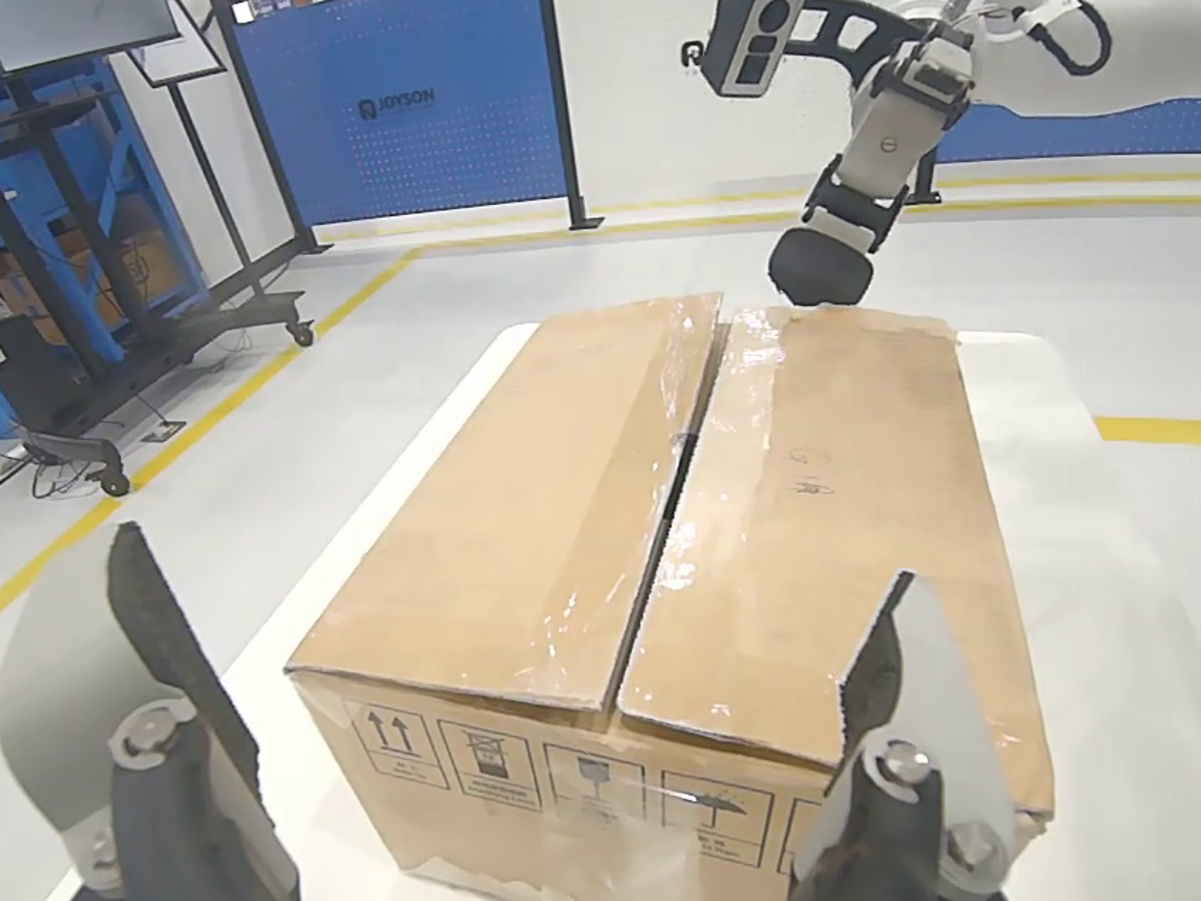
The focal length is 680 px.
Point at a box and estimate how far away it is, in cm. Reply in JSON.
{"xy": [575, 676], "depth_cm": 22.5}
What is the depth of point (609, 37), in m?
2.55
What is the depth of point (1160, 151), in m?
2.32
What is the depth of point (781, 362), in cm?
36.6
